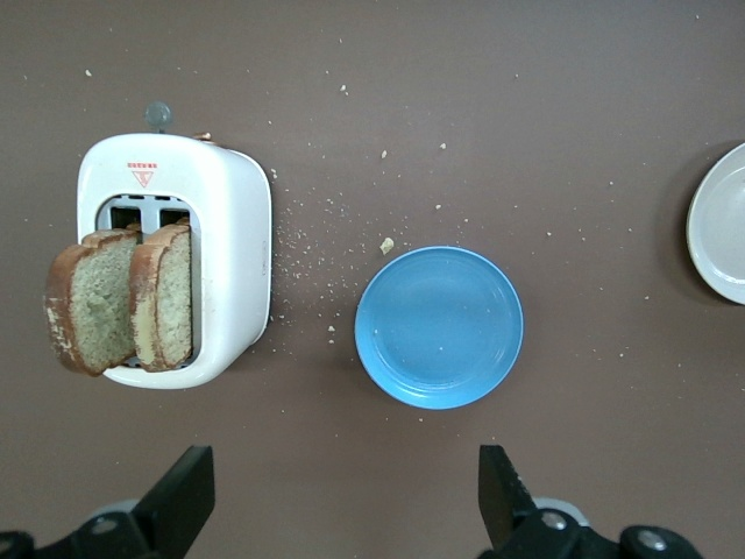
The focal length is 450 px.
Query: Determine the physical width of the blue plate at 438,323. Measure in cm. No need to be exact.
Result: 20 cm or so.
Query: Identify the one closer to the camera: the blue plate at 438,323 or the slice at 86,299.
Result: The slice is nearer.
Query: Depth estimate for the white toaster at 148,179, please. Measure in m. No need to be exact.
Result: It's about 0.37 m away.
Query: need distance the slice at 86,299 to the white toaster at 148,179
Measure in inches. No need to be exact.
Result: They're about 4 in apart.
